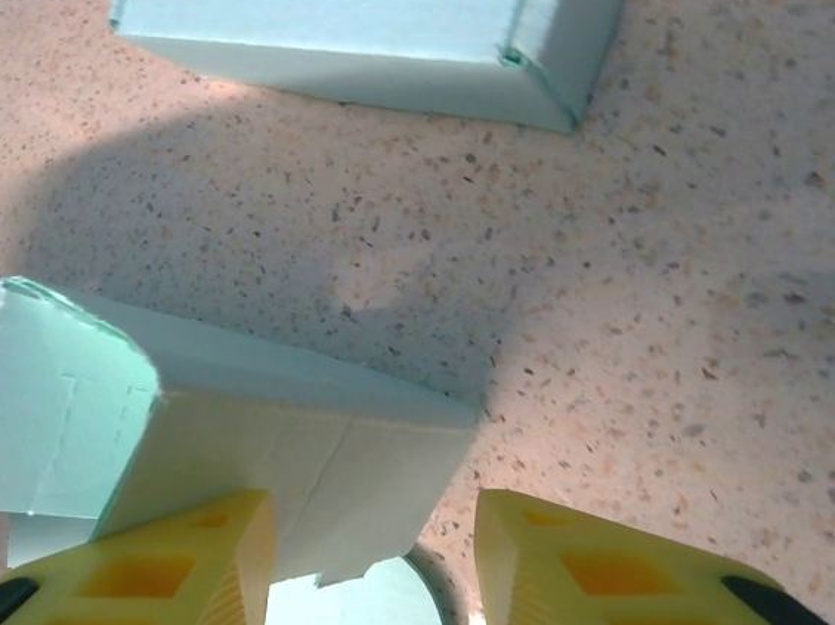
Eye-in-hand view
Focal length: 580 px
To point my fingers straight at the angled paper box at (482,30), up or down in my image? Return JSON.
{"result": "up"}
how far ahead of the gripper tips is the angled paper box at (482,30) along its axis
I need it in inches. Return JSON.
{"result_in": 2.3}
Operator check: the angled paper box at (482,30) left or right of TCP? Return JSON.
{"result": "right"}
